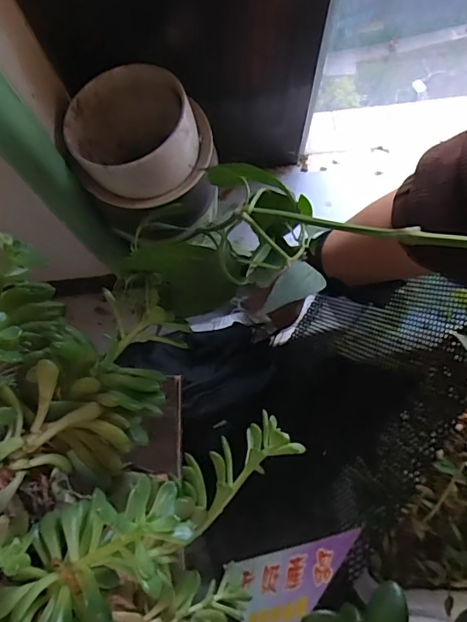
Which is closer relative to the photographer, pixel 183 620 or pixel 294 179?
pixel 183 620

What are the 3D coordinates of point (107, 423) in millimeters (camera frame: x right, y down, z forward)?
(-63, 56, 243)

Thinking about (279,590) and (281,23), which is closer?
(279,590)

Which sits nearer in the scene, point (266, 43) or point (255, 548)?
point (255, 548)

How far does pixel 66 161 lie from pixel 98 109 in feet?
0.241

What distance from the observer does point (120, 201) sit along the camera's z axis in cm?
43.8

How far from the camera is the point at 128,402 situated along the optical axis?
0.806 feet

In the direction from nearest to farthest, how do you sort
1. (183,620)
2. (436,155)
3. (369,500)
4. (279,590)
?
(183,620) < (436,155) < (279,590) < (369,500)

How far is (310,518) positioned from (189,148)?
396 millimetres

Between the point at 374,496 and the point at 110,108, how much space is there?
464 mm

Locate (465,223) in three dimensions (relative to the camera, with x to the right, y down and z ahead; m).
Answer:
(0.136, -0.051, 0.282)

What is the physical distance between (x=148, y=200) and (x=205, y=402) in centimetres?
22.4

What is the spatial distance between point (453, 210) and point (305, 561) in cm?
27.1

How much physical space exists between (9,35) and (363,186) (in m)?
0.452

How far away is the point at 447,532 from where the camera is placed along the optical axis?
0.503 m

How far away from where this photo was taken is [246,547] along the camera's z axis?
49.8 centimetres

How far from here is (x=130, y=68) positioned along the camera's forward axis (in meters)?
0.424

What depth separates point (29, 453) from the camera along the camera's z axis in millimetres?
229

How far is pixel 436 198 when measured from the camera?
29.9 cm

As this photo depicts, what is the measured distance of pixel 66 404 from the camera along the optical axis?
24.7 cm

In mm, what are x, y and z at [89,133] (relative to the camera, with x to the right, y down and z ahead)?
(-136, -168, 453)

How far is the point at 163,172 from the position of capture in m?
0.415

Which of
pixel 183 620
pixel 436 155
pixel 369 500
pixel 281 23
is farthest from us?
pixel 281 23
